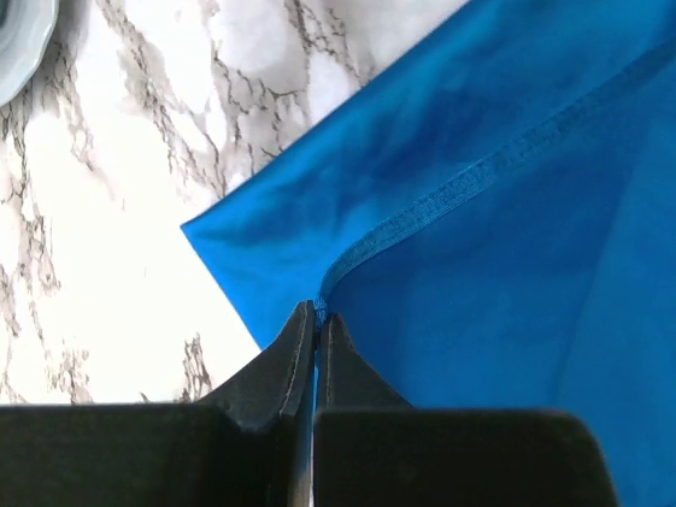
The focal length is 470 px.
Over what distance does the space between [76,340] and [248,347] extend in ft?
0.393

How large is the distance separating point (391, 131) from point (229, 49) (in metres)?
0.098

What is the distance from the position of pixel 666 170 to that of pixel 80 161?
0.300 m

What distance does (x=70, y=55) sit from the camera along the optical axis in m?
0.274

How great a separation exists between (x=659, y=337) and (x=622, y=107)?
0.322ft

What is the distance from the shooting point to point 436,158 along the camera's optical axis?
216mm

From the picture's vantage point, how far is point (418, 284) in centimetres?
21.7

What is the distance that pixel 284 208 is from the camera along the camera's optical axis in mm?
233

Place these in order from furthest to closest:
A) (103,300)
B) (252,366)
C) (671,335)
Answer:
(103,300), (671,335), (252,366)

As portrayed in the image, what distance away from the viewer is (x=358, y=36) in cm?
22.5

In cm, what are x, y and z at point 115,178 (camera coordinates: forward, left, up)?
(27.3, 12.8, 4.3)

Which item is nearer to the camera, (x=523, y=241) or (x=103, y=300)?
(x=523, y=241)

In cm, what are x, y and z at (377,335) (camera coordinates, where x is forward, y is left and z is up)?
(22.2, -1.9, -3.9)

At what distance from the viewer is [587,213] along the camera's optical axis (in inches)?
7.81

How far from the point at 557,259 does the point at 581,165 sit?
4.1 cm

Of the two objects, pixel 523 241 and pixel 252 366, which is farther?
pixel 523 241

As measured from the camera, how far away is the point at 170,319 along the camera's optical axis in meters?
0.270

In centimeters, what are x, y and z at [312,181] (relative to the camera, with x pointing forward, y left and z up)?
(22.7, 1.2, 3.4)

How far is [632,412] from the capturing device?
20.2 cm

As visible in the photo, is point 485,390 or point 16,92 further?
point 16,92

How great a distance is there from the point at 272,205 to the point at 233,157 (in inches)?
1.53

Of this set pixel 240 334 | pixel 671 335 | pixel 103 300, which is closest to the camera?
pixel 671 335

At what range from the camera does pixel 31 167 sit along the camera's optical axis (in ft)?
0.953
